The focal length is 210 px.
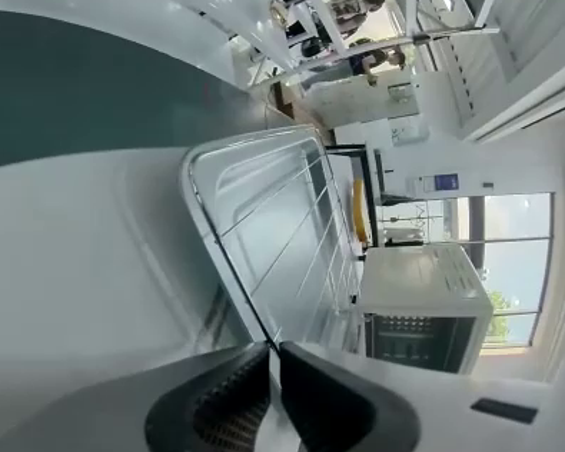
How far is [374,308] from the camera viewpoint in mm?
378

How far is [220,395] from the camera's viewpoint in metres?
0.061

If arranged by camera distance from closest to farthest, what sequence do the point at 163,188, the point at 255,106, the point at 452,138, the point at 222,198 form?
the point at 163,188
the point at 222,198
the point at 255,106
the point at 452,138

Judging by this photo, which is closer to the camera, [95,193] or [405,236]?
[95,193]

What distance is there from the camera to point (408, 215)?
3.930 metres

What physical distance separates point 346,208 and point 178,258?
41.1 cm

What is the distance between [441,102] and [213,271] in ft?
15.803

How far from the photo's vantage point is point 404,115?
3372mm

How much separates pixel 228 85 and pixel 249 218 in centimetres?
161.2

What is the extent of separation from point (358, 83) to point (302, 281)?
439.2 centimetres

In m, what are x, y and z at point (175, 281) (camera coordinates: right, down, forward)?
(-0.051, 0.026, 0.095)

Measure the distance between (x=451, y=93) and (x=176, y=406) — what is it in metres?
4.977

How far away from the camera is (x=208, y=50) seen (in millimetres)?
1269

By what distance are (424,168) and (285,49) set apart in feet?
11.323

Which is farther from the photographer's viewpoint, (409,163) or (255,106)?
(409,163)

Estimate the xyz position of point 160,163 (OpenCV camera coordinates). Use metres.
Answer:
(-0.059, -0.031, 0.095)

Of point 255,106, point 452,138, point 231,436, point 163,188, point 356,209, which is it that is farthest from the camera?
point 452,138

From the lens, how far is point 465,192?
10.999 feet

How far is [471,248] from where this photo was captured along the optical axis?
139.88 inches

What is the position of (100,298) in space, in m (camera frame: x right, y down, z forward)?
(-0.069, 0.027, 0.064)

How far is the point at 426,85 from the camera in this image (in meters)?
3.227

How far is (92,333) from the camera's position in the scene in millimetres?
58
